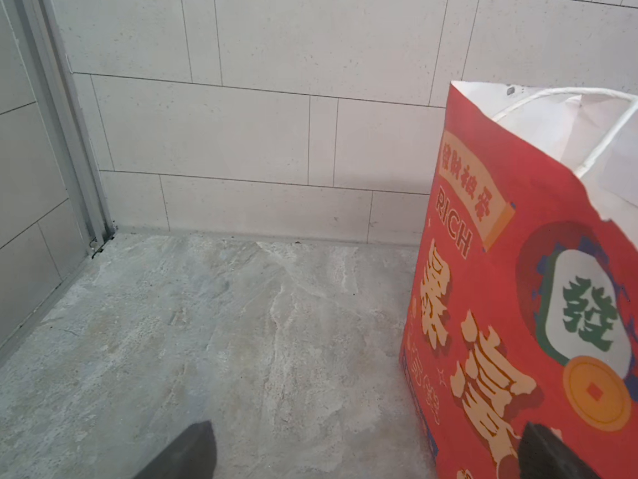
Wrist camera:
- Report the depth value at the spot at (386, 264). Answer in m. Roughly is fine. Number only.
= 0.52
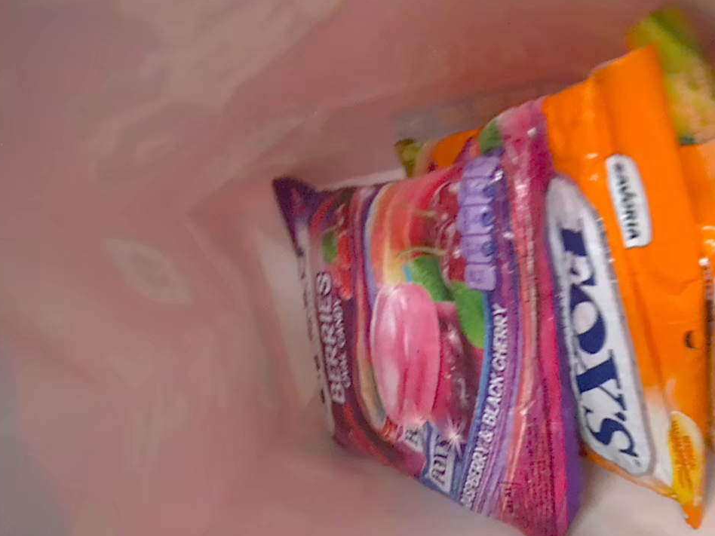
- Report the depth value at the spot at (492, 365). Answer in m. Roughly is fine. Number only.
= 0.17
